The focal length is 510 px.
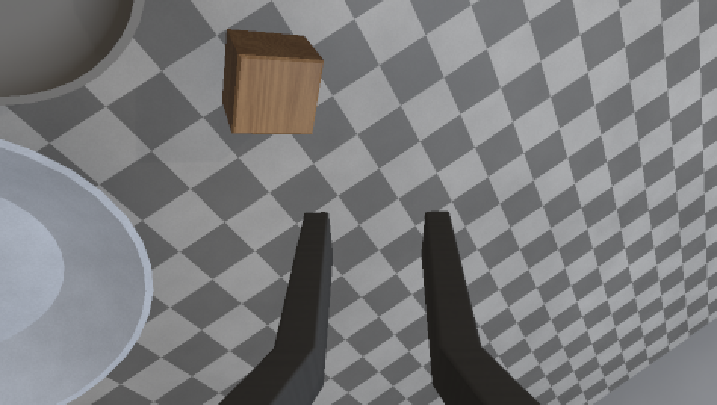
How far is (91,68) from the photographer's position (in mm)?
168

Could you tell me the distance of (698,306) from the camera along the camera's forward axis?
0.495m

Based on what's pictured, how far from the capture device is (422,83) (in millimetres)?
240

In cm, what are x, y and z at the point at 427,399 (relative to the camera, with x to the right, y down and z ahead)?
(5.5, 15.0, 41.1)

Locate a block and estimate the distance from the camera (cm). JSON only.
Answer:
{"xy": [270, 83], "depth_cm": 18.1}

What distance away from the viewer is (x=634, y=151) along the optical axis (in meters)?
0.325

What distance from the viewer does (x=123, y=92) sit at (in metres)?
0.197

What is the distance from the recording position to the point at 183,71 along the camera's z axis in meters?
0.199

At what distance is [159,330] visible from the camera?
274mm

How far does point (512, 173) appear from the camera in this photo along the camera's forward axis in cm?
29.7
